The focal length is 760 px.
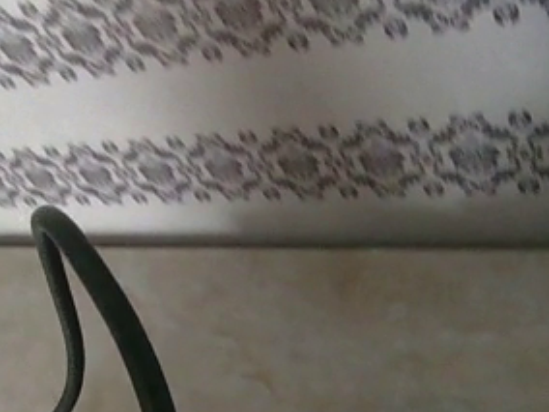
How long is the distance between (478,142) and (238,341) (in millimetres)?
214

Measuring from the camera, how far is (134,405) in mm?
543

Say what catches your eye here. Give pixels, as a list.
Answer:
- black wire (140, 358)

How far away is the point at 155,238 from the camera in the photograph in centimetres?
66.8

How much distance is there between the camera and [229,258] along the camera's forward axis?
615 mm

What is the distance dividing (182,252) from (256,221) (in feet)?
0.228

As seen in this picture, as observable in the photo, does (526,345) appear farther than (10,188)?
No

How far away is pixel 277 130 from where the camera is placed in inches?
21.15

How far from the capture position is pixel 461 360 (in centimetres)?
49.7

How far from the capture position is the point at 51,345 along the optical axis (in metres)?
0.607

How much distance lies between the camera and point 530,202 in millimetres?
530

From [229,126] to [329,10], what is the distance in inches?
4.95

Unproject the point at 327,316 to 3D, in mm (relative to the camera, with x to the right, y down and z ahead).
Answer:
(36, 77, 549)

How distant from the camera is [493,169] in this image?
0.517 metres

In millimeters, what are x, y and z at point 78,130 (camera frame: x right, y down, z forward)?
(-156, -60, 588)

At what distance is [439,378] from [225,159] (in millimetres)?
214

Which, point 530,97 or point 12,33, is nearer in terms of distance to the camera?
point 530,97

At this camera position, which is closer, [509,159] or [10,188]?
[509,159]
